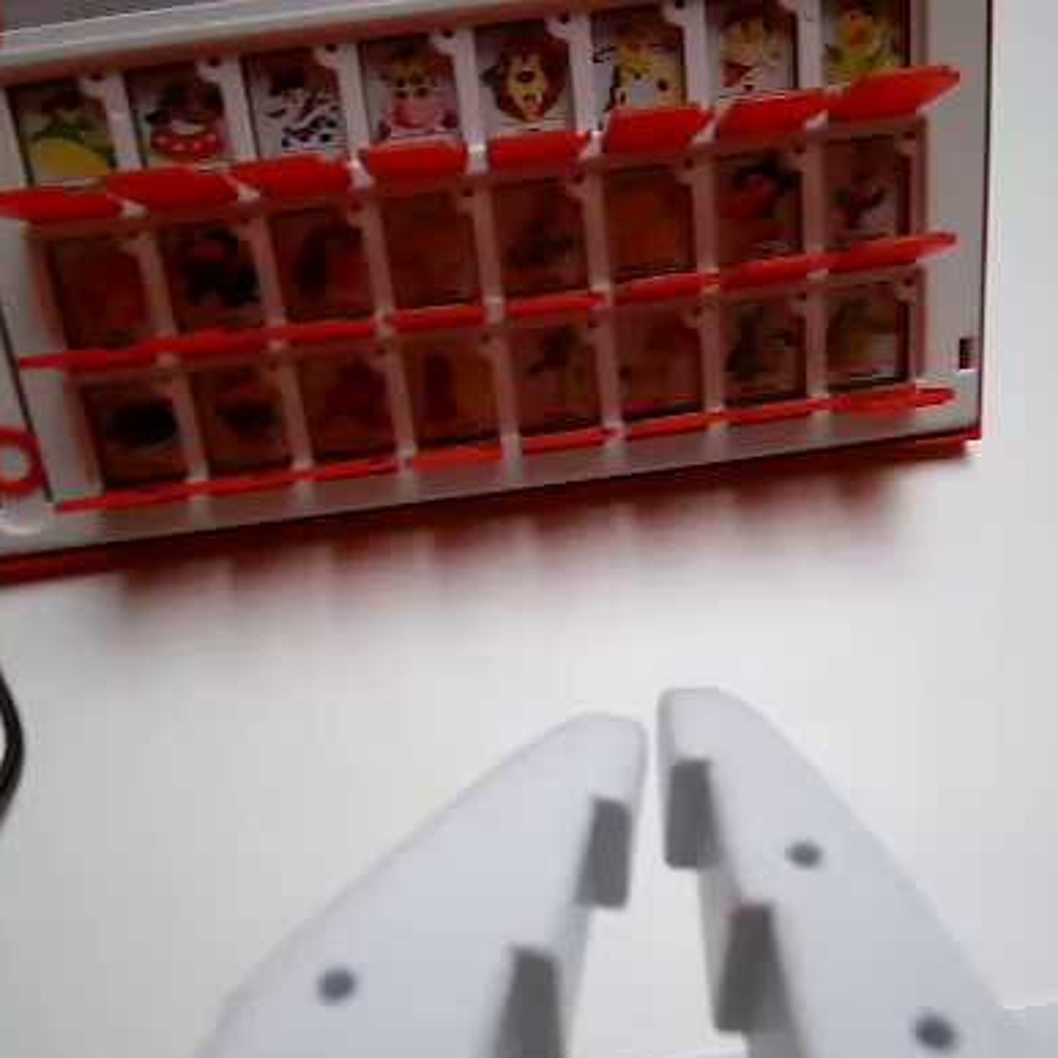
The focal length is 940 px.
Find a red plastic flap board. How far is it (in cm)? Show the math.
Location: (887, 94)
Endpoints: (830, 100), (952, 86)
Span in the image = sqrt((952 - 830)^2 + (100 - 86)^2) = 123 px
Physical span ≈ 3.4 cm
Distance from the camera = focal length * physical span / span in the image = 940 * 3.4 / 123 = 26.0 cm
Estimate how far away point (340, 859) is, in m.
0.240
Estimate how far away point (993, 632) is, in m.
0.265
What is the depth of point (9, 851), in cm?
24.4
